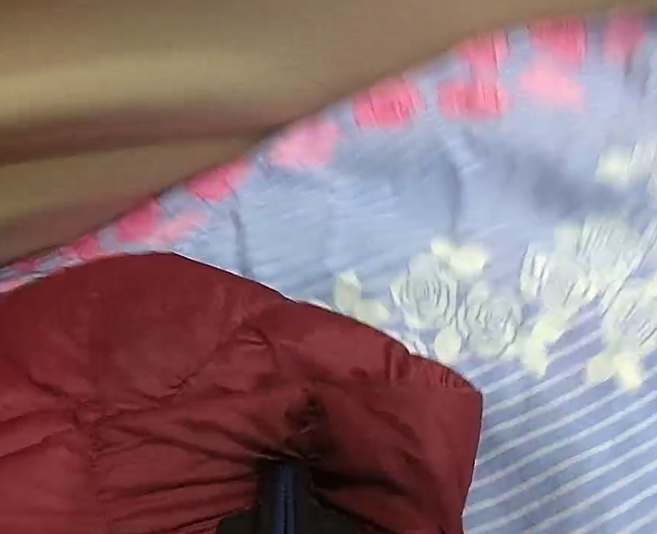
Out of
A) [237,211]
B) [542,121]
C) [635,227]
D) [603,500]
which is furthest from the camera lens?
[237,211]

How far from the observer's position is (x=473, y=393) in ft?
0.369

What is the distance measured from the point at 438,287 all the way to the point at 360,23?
0.397ft

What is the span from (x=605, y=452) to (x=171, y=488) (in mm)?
118

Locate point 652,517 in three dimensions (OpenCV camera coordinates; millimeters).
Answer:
(86, 57, 81)

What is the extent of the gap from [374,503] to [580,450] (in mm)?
56

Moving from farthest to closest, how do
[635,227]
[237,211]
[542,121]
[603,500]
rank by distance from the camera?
[237,211]
[542,121]
[635,227]
[603,500]

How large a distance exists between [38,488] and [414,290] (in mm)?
134

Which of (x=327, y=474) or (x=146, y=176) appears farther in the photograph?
(x=146, y=176)

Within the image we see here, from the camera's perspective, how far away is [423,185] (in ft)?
0.553

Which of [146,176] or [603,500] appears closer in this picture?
[603,500]

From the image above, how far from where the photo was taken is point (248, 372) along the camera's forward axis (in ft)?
0.402

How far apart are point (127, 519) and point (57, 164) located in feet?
0.518

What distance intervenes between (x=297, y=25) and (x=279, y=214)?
0.083 metres

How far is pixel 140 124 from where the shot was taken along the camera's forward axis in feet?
0.594

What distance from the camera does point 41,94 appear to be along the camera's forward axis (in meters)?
0.148

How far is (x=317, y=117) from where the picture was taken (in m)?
0.205

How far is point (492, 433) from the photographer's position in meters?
0.107

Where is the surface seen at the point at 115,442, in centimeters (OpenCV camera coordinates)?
(-6.2, 4.8, 11.3)

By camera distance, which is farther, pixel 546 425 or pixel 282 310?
pixel 282 310

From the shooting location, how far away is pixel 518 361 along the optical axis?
0.116 metres

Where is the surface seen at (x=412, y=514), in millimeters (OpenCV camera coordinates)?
(21, 57, 95)

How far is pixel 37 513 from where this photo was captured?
0.097 meters
